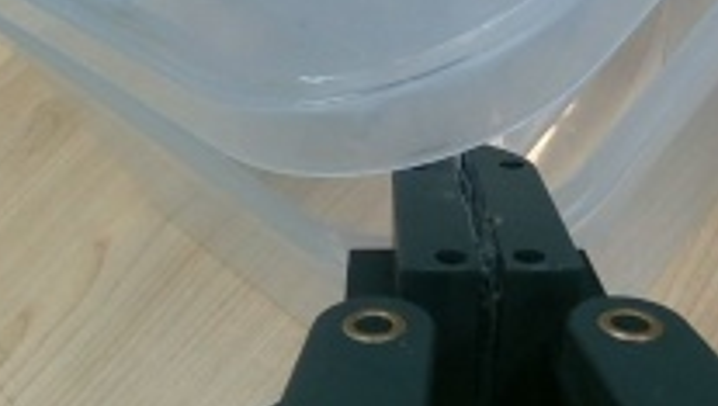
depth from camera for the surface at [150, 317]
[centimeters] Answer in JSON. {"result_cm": 23.9}
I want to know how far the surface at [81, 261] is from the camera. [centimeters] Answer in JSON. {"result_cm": 25.9}
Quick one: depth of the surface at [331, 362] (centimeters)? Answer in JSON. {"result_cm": 7.3}
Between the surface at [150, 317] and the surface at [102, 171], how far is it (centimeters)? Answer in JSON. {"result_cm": 6.9}
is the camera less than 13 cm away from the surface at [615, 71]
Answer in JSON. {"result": false}
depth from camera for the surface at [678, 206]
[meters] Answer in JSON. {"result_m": 0.218}
